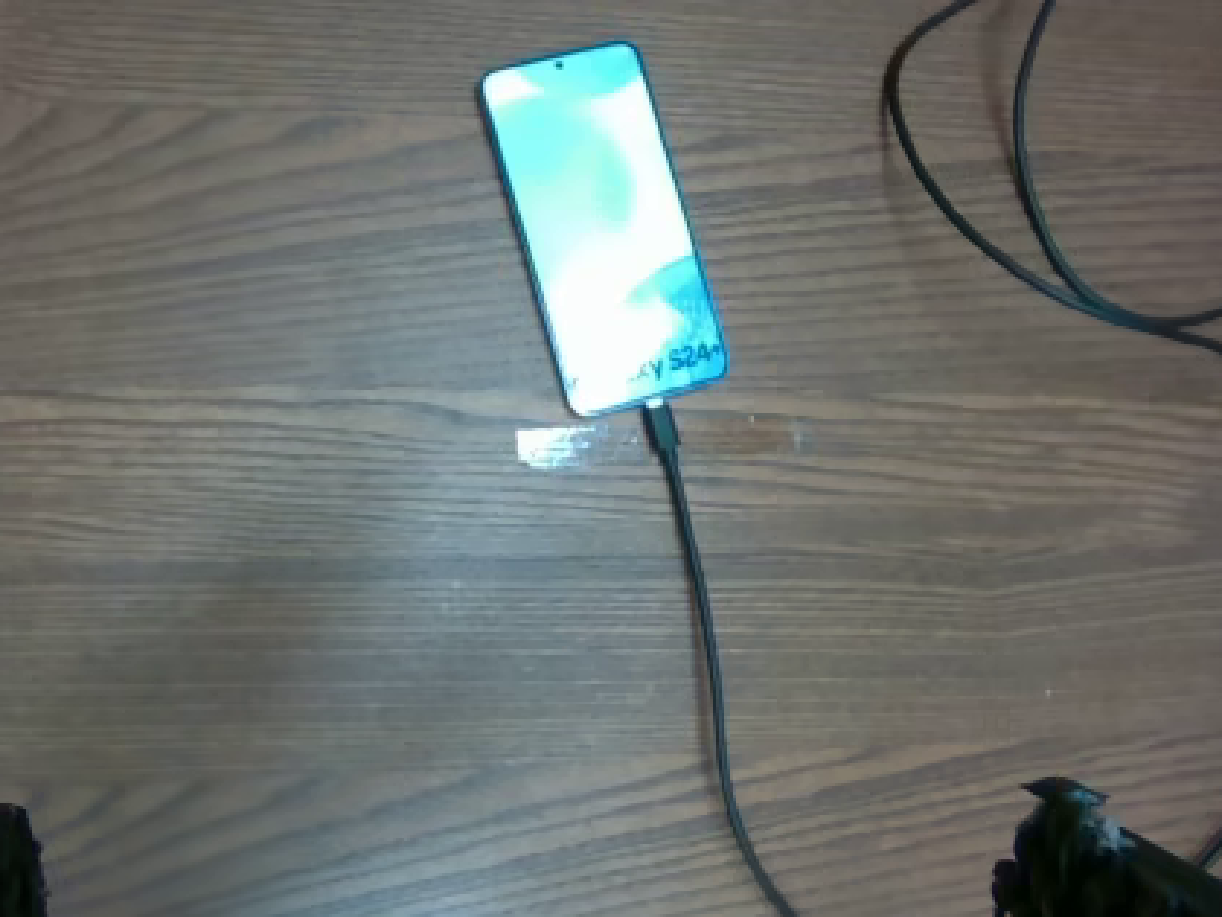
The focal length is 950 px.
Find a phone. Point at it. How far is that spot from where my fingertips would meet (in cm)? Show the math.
Where the fingertips would meet: pixel (490, 860), depth ≈ 9.5 cm
Phone: pixel (577, 141), depth ≈ 41.4 cm
Forward = object depth - fingertip depth = 41.4 - 9.5 = 31.9 cm
Right of the fingertips ≈ 3.5 cm
Down from the fingertips ≈ -20.2 cm
Straight-line distance = sqrt(forward^2 + right^2 + down^2) = sqrt(31.9^2 + 3.5^2 + (-20.2)^2) = 37.9 cm
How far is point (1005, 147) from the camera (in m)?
0.452
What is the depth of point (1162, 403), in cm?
46.0
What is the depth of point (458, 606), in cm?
40.9
